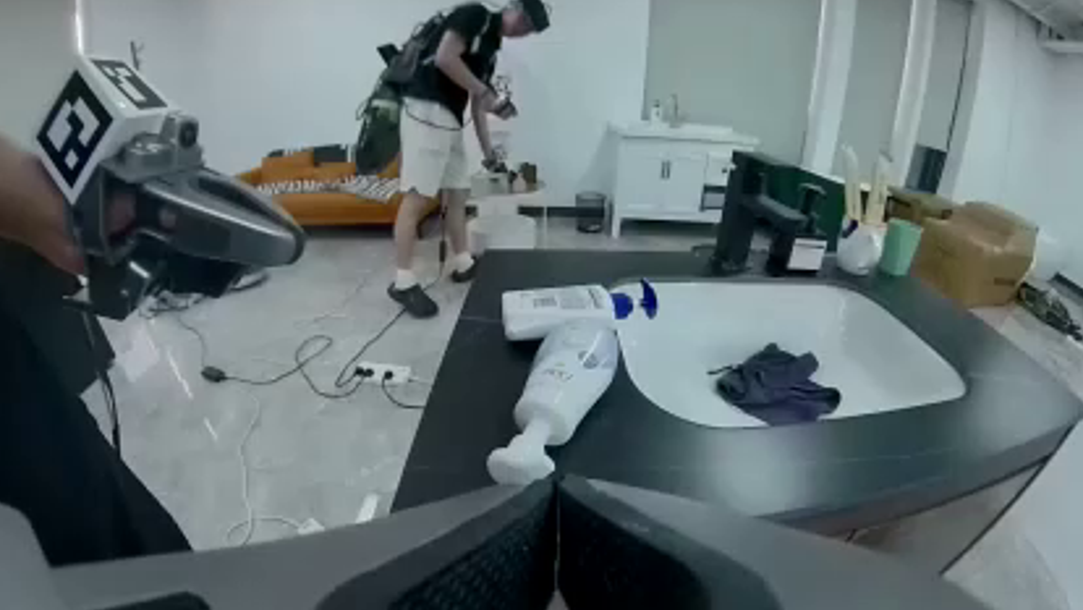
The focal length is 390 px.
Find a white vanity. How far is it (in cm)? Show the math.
Location: (673, 168)
Opposite edges: (684, 124), (684, 221)
Span in the image = 221 - 124 = 97 px
Actual span ~ 69.6 cm
Distance = focal length * actual span / span in the image = 390 * 69.6 / 97 = 279.8 cm
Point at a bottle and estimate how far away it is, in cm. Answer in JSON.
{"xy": [532, 312], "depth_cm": 39.2}
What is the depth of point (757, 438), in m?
0.29
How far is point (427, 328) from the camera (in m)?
1.77
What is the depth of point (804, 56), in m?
2.79
